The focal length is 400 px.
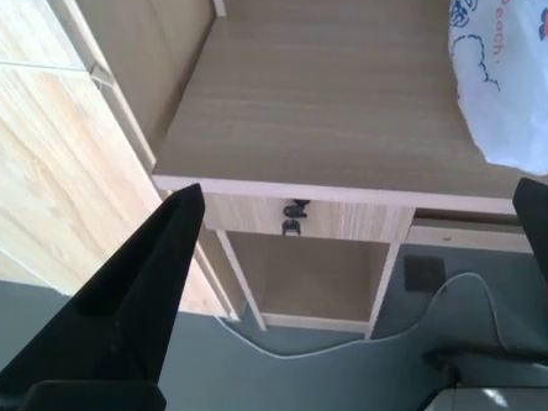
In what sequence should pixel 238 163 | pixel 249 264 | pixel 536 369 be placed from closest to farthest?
pixel 238 163 → pixel 249 264 → pixel 536 369

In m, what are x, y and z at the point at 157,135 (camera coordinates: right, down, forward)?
(-0.149, -0.091, 0.545)

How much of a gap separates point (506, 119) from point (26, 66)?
0.490m

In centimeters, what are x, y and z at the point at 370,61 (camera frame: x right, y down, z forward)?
(13.9, -20.7, 57.2)

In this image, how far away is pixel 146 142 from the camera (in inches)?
20.70

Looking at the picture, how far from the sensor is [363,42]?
59.7 centimetres

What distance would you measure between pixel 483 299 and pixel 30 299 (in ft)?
4.138

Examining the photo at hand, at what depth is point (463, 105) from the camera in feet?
1.459

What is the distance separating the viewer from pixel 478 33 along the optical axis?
44.4 cm

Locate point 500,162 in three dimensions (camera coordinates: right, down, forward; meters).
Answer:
(0.239, -0.046, 0.404)

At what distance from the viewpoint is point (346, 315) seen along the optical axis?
3.133ft

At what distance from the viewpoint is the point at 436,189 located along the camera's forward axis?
437mm

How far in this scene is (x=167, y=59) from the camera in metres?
0.546

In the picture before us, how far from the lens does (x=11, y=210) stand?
29.34 inches

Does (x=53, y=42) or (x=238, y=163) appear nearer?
(x=53, y=42)

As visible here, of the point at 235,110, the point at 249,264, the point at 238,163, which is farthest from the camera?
the point at 249,264

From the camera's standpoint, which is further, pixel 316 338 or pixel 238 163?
pixel 316 338

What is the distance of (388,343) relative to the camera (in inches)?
39.85

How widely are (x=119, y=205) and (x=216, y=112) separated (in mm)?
227

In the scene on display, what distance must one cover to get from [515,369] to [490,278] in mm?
246

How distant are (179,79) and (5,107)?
0.204 meters

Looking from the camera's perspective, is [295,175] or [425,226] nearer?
[295,175]

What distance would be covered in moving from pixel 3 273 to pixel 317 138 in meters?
0.994
